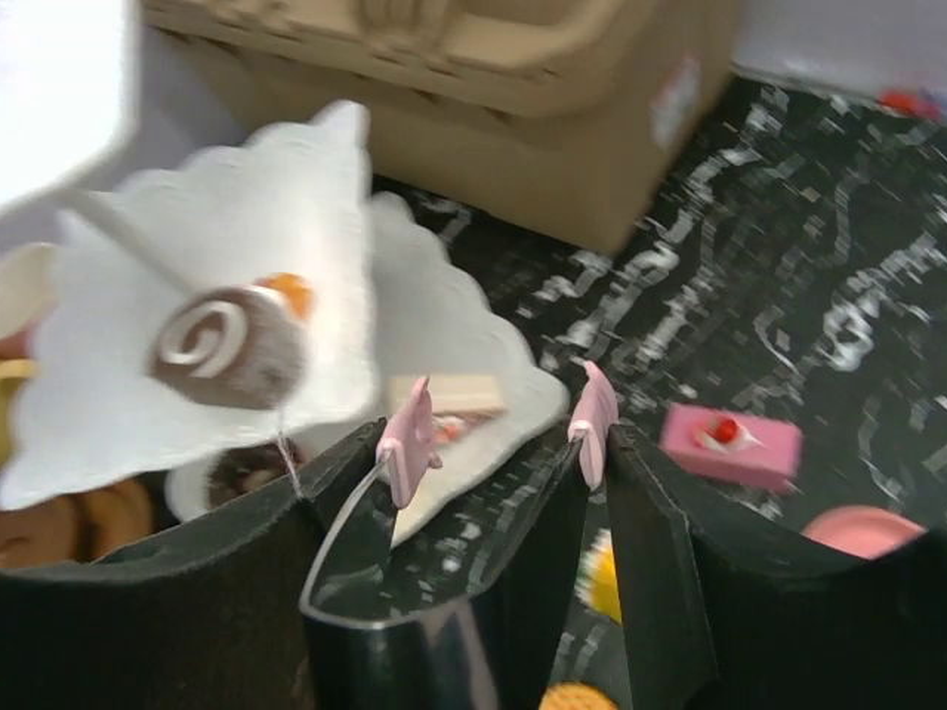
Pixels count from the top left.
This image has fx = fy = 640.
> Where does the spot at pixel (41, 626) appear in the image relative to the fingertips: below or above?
below
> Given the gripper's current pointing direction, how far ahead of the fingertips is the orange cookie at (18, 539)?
about 104 millimetres
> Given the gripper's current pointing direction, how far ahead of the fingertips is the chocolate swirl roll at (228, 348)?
about 99 millimetres
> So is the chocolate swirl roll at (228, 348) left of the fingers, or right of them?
left
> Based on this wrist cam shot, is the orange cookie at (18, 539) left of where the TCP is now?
yes
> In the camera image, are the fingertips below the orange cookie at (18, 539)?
no
